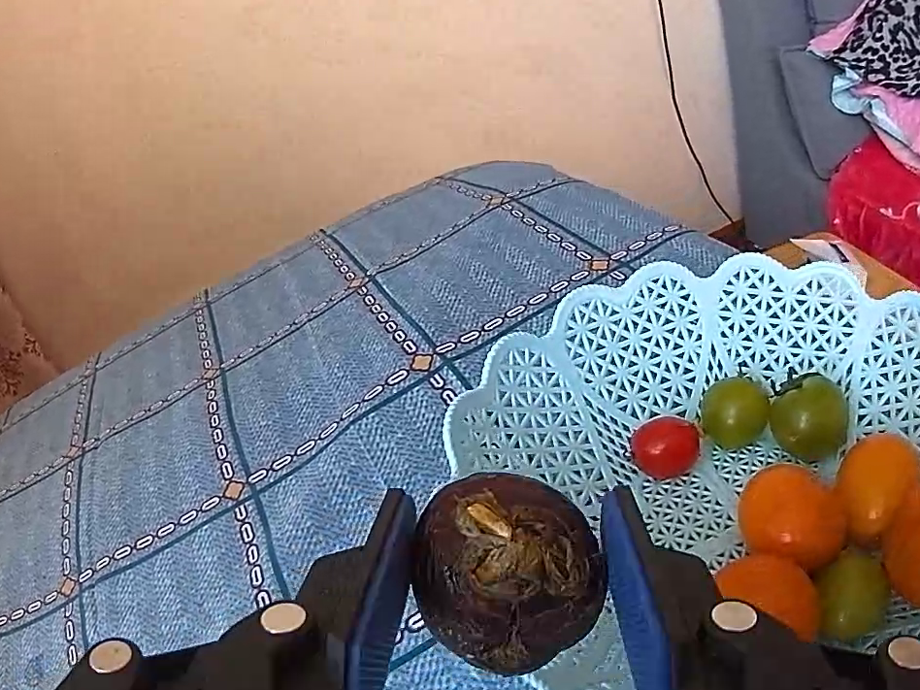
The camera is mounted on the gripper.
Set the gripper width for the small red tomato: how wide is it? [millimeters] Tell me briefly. Roughly 28 millimeters.
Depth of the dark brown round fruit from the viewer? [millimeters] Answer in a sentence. It's about 101 millimeters away.
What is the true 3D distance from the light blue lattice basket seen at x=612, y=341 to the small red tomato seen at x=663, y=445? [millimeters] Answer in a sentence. The distance is about 57 millimeters.
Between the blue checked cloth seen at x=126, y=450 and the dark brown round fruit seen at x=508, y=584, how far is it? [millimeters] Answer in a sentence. They're about 347 millimeters apart.
